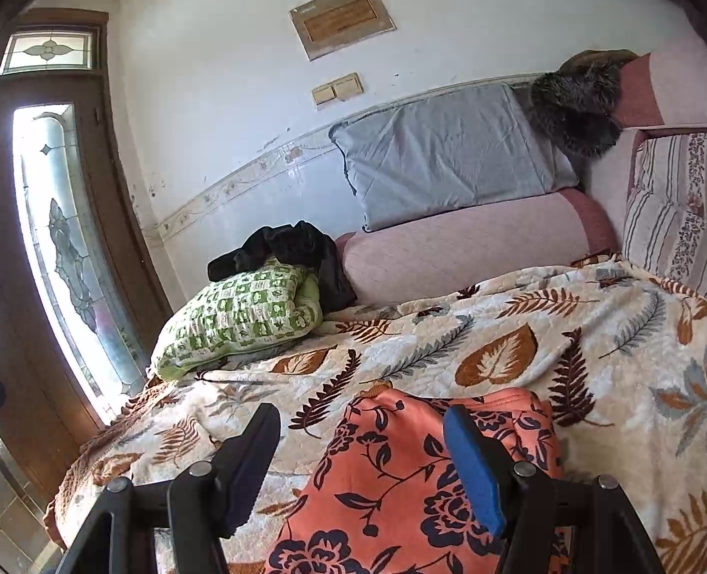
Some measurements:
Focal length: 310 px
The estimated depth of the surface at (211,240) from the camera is 121.2 centimeters.
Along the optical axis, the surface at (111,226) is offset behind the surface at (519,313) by 51.2 centimeters.
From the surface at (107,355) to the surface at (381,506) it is 123.9 centimeters.
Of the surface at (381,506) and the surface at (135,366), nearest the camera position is the surface at (381,506).
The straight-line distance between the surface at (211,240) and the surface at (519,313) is 117.4 centimeters.
